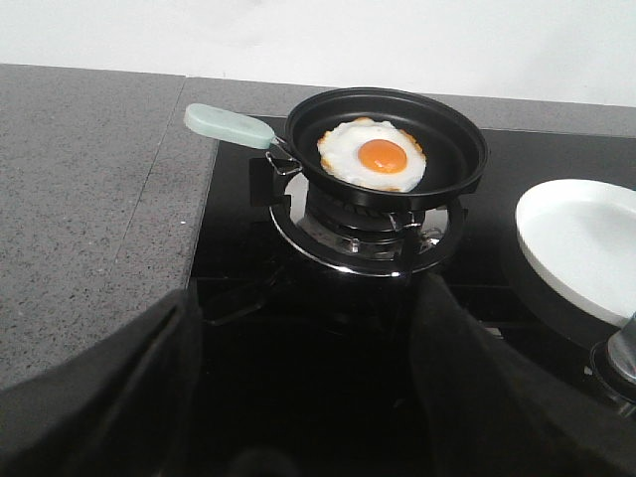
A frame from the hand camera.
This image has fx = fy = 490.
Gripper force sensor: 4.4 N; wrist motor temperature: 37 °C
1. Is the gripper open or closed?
The gripper looks open, with a gap between its blurry dark fingers.
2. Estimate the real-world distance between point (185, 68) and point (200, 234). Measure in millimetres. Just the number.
323
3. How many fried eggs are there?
There is one fried egg.
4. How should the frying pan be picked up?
Grip it by its pale green handle and keep it level so the food doesn't slide out.
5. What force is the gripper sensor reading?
The gripper force sensor reads 4.4 N.
